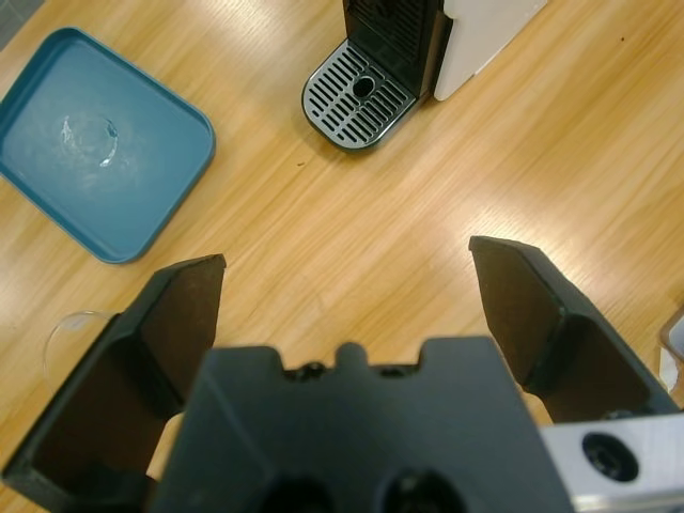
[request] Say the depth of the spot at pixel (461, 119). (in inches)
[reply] 11.4
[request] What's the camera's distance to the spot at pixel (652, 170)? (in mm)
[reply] 272
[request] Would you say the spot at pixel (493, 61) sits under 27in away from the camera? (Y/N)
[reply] Y
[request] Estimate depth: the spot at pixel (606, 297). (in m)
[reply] 0.271
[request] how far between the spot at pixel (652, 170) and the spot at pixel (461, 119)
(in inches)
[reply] 6.8
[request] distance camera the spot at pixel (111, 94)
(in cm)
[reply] 31.7
